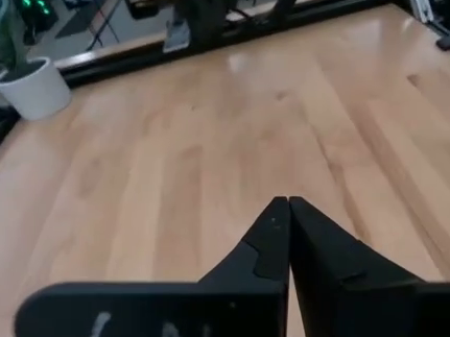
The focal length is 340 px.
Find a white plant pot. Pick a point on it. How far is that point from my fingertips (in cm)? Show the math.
Where the fingertips would meet: at (288, 218), depth ≈ 11.0 cm
White plant pot: at (38, 94), depth ≈ 58.1 cm
Forward = object depth − fingertip depth = 58.1 − 11.0 = 47.1 cm
Right of the fingertips ≈ -39.0 cm
Down from the fingertips ≈ -13.1 cm
Distance = √(forward² + right² + down²) = √(47.1² + (-39.0)² + (-13.1)²) = 62.5 cm
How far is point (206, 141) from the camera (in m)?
0.45
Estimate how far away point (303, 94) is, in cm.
47.8
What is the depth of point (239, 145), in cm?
42.2
